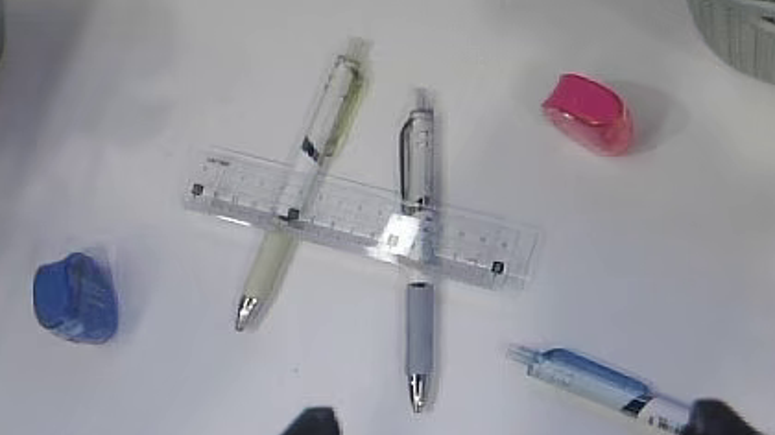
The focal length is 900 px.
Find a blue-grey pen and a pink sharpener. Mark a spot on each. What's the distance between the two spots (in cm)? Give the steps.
Blue-grey pen: at (569, 371), depth ≈ 37.8 cm
Pink sharpener: at (585, 109), depth ≈ 37.8 cm
Gap in the image plane ≈ 11.0 cm
Depth gap = 37.8 - 37.8 = 0.0 cm
Distance = √(gap in the image plane² + depth gap²) = √(11.0² + 0.0²) = 11.0 cm
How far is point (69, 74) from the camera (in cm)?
46.9
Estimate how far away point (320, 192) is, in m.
0.424
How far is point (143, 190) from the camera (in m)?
0.445
